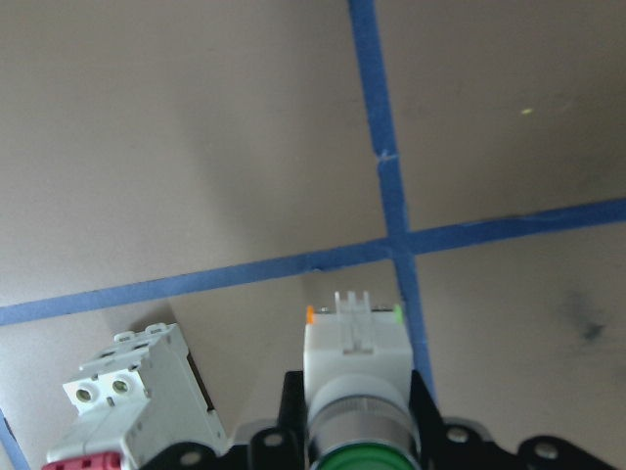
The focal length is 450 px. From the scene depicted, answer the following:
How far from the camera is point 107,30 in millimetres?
185

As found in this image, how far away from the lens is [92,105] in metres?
0.195

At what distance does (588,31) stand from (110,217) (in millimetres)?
214

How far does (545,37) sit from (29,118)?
0.713 feet

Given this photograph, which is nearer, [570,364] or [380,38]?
[380,38]

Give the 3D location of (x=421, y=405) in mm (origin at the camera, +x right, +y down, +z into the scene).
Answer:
(30, 51, 133)

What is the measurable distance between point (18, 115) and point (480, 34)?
19.8cm

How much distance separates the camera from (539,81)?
176 millimetres

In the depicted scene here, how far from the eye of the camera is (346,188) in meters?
0.196

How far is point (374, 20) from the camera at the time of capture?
17.5 cm

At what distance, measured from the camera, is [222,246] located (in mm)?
210

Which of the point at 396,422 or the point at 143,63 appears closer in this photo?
the point at 396,422

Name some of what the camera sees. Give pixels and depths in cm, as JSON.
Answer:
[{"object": "white circuit breaker", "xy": [138, 400], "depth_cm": 18.8}, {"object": "push-button switch", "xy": [354, 377], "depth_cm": 13.1}]

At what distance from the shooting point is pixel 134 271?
21.8 centimetres

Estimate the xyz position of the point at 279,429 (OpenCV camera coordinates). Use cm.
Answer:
(-1.0, 5.1, 11.7)

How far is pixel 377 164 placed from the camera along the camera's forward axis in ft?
0.630

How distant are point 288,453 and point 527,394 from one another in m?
0.158

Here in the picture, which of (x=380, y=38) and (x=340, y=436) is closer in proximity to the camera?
(x=340, y=436)
